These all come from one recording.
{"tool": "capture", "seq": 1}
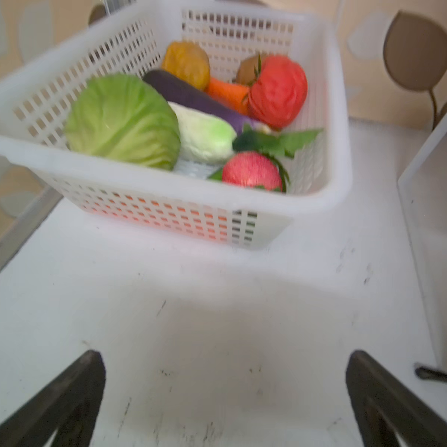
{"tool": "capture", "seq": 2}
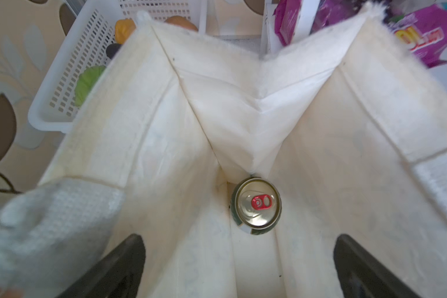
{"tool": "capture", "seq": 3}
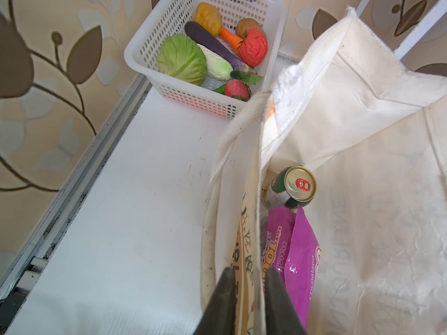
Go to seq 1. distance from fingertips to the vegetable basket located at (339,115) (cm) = 18.1
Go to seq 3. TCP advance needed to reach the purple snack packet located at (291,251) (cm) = 9.9
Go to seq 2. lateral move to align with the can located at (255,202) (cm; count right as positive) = 2.1
